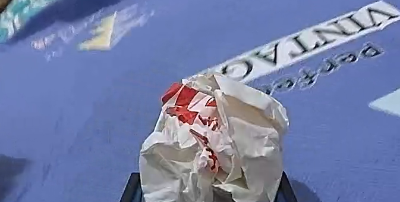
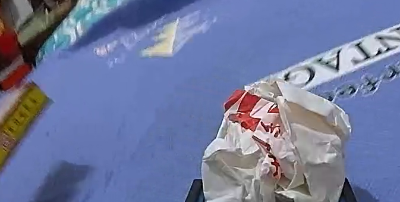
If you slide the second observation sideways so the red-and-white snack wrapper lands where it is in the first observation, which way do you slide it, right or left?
left
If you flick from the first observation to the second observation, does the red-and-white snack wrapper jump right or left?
right
